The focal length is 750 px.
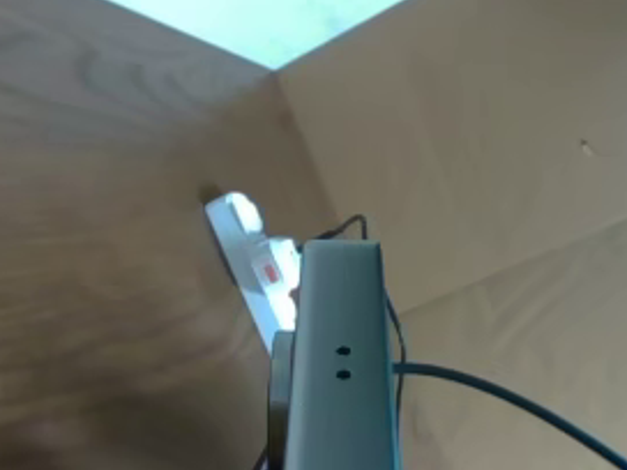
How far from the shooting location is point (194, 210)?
709 mm

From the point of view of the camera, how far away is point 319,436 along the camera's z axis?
90 millimetres

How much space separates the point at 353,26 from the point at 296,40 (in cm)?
9.5

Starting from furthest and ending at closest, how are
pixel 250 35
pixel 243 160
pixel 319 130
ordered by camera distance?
pixel 319 130 → pixel 250 35 → pixel 243 160

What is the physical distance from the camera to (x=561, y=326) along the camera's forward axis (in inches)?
40.03

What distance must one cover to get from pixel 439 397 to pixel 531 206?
300mm

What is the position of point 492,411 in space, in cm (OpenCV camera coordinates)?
(25.2, 24.8, 103.6)

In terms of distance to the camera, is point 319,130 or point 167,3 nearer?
point 167,3

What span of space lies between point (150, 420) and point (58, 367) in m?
0.09

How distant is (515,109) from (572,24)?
13.4 centimetres

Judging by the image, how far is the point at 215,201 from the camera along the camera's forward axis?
29.86 inches

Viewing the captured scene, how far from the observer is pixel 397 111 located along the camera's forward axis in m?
1.08

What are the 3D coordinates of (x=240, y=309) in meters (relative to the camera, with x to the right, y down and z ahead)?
(-0.067, 0.071, 0.705)

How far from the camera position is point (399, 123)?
1.08 metres

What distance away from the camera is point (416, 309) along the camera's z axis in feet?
3.54

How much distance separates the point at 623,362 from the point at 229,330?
1.973 ft

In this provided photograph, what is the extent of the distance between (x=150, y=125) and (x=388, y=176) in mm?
468

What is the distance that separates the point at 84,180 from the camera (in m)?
0.56

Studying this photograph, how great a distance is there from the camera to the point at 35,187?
0.50 metres

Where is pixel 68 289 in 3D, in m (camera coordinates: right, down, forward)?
(-0.156, 0.035, 0.485)

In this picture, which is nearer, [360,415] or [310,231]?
[360,415]

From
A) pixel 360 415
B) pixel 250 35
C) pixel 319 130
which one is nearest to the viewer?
pixel 360 415

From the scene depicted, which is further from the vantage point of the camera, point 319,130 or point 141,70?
point 319,130
